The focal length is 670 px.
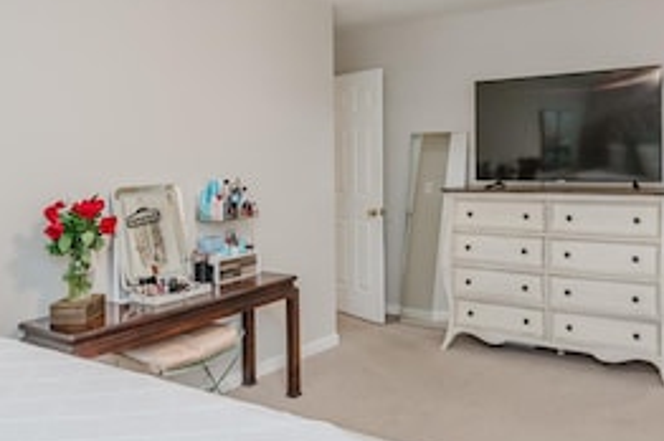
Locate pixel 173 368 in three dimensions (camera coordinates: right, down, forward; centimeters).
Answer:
(-70, 66, 311)

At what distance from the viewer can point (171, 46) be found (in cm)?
359

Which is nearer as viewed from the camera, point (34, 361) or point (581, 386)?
point (34, 361)

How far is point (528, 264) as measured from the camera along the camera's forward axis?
4.17 metres

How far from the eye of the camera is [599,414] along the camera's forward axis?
3.36 m

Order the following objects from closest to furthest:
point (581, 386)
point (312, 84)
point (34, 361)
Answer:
point (34, 361) → point (581, 386) → point (312, 84)

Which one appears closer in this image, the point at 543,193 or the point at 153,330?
the point at 153,330

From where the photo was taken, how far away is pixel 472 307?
4461mm

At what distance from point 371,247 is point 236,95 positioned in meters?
1.85

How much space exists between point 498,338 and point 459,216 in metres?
0.84

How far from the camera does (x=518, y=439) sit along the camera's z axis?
3.09 meters

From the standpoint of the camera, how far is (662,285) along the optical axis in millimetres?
3657

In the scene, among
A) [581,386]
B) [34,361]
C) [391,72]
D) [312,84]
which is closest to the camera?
[34,361]

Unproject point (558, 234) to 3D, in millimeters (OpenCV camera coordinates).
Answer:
(1415, 80, 4039)

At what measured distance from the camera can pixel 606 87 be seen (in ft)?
13.4

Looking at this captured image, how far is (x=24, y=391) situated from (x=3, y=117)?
5.48 feet

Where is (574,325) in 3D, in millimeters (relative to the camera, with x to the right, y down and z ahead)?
(1493, 636, 4017)

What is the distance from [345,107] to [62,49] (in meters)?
2.64

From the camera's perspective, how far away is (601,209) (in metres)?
3.87

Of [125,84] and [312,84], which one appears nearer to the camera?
[125,84]

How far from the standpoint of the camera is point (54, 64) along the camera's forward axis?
123 inches

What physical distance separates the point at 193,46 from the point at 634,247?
2743mm

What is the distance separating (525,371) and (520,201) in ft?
3.44
